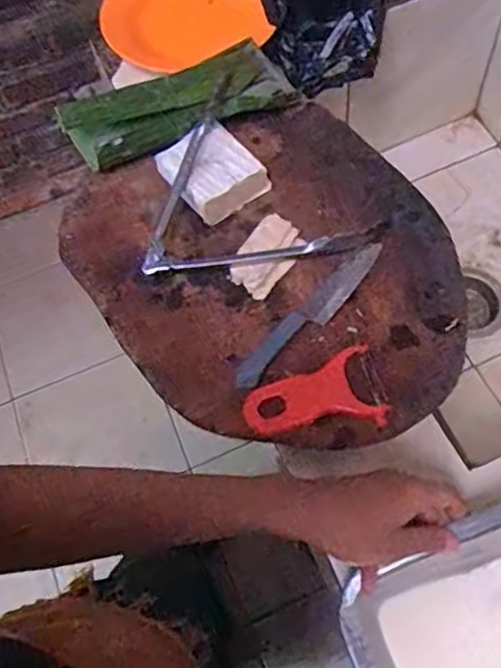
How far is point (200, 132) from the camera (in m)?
0.606
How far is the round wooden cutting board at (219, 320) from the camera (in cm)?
61.0
